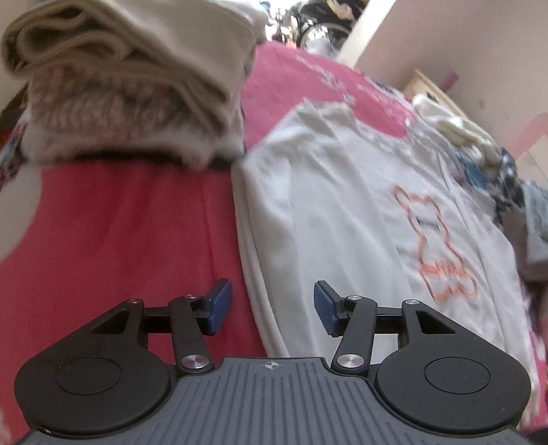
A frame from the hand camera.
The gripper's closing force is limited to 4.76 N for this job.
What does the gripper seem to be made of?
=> It seems to be made mostly of black plastic.
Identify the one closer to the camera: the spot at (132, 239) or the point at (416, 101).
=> the spot at (132, 239)
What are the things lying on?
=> They are lying on a red and pink fabric cover with pale spots.
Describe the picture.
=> A black two-fingered gripper is over a pale garment with an orange outline design, laid out on a red, spotted cover beside a stack of folded beige cloth.
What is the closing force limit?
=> The closing force limit is 4.76 N.
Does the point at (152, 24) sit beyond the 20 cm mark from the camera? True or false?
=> false
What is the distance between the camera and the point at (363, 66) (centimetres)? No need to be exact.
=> about 148 cm
